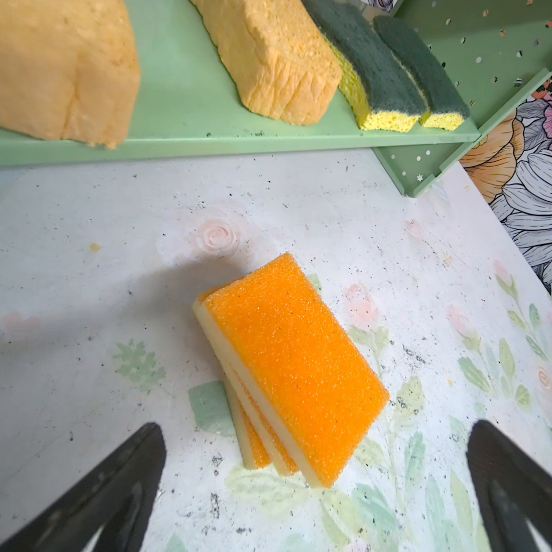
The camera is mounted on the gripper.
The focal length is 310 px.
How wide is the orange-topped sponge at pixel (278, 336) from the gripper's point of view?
7.1 centimetres
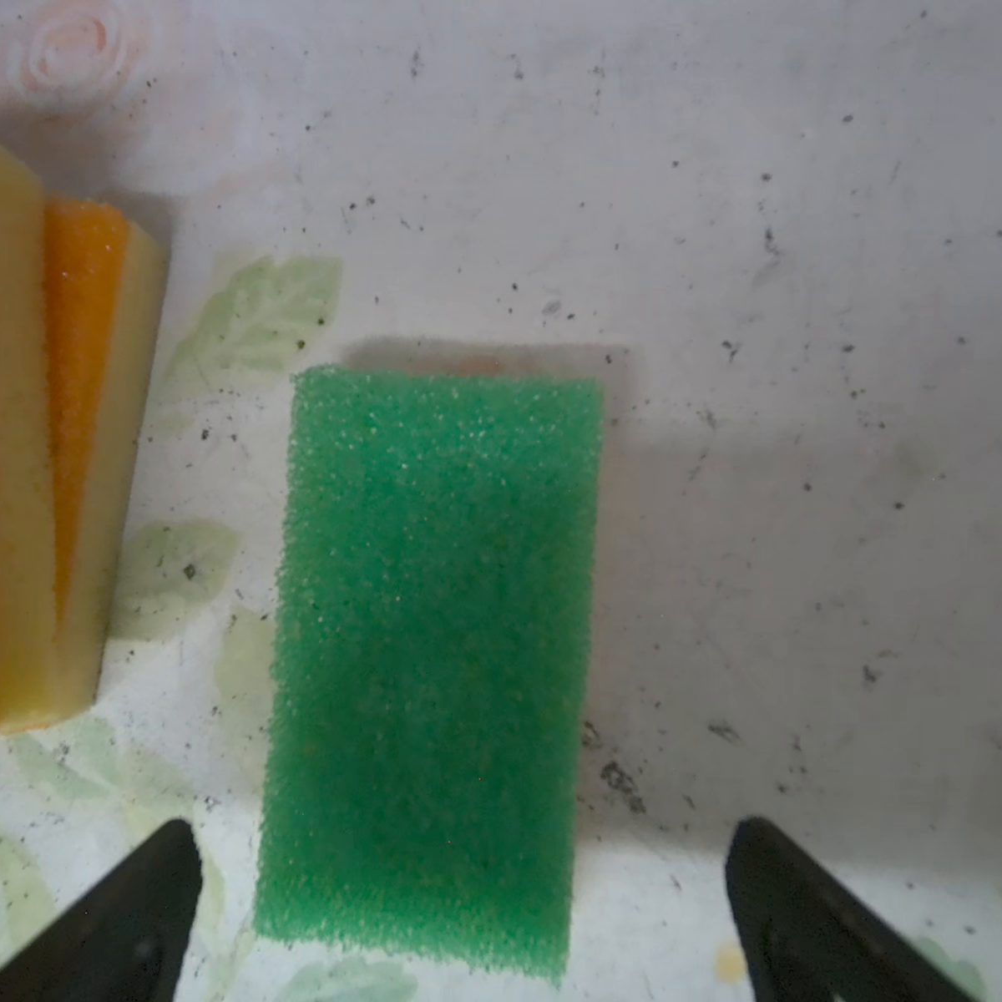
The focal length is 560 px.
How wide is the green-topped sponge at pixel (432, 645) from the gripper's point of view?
6.6 centimetres
